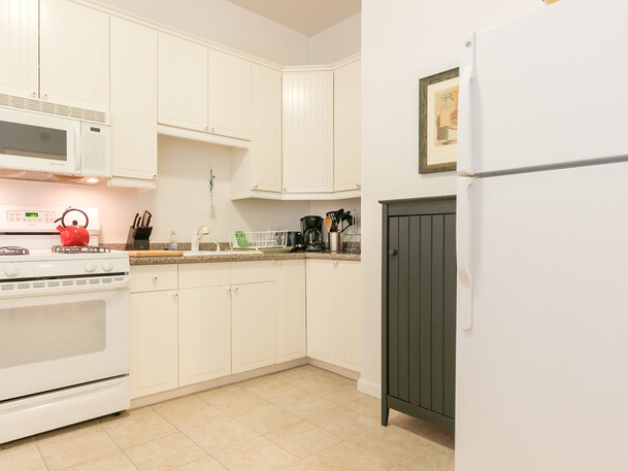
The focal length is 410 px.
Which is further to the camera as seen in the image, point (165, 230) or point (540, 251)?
point (165, 230)

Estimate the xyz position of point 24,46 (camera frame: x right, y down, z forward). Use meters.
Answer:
(-1.70, -1.10, 2.29)

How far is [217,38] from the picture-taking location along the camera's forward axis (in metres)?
3.67

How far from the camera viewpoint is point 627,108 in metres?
1.13

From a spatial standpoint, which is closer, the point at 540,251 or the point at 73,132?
the point at 540,251

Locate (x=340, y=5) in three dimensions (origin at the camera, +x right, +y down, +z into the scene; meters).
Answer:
(0.24, -2.14, 3.89)

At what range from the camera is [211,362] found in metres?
2.77

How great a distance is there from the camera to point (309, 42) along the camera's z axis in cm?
449

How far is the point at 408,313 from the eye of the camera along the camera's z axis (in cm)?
220

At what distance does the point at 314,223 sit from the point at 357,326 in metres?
1.14

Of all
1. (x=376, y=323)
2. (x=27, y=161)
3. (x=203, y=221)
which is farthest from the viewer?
(x=203, y=221)

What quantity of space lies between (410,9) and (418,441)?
2.53 metres

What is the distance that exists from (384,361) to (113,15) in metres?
2.78

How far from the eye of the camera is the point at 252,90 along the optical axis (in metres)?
3.48

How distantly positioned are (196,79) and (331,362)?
2.41m

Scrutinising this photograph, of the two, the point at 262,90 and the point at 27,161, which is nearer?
the point at 27,161

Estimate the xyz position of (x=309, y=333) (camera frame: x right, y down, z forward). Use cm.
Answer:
(-4, 80, 334)

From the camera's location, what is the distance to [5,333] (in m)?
1.94

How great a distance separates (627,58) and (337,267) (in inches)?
87.7

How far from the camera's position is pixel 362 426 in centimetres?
233

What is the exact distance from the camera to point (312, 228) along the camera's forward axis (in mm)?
3808

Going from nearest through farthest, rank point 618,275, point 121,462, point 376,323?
point 618,275 → point 121,462 → point 376,323

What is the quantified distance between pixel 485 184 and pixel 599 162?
0.31 metres
